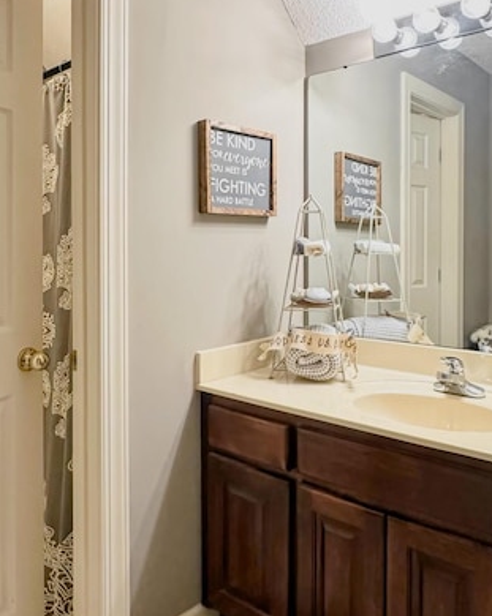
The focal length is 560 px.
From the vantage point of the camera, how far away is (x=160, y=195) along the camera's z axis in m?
1.67

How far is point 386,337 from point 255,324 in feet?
1.59

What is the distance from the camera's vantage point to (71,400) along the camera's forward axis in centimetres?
174

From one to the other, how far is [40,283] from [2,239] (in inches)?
6.7

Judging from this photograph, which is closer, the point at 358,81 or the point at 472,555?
the point at 472,555

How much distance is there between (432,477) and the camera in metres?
1.27

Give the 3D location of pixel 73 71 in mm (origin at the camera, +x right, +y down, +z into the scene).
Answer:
(-468, -650, 1538)

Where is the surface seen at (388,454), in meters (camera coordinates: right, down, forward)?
(0.35, 0.35, 1.36)

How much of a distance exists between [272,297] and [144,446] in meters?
0.71

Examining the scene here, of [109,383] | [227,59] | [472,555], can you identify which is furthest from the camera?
[227,59]

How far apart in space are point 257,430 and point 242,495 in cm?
23

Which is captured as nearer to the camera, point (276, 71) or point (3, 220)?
point (3, 220)

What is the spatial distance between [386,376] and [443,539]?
699mm

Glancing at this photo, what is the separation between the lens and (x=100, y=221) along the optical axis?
4.96 feet

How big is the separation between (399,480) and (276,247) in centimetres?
101

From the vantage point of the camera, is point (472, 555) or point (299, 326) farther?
point (299, 326)

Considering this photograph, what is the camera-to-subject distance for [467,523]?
48.1 inches

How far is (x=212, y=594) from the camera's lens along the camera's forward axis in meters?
1.84

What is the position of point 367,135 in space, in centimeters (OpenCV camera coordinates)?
(45, -64, 203)

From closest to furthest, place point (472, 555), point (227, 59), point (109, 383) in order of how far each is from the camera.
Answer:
point (472, 555) → point (109, 383) → point (227, 59)

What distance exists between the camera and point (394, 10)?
6.15ft

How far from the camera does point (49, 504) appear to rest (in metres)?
1.96

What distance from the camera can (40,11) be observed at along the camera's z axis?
1.64m
